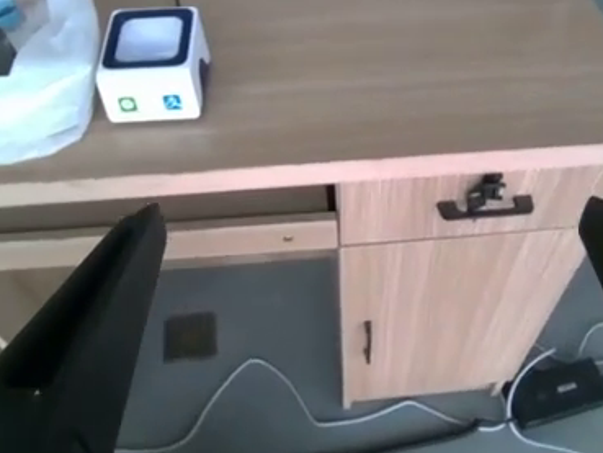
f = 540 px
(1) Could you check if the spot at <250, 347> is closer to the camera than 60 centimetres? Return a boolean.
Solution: False
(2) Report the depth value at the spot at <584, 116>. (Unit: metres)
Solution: 0.546 metres.
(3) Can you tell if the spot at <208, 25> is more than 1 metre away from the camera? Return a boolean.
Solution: False
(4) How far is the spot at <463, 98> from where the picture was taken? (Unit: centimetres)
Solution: 57.4 centimetres.
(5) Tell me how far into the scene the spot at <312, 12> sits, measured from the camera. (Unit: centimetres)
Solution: 70.1 centimetres.
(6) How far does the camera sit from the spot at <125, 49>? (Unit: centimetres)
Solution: 55.6 centimetres.
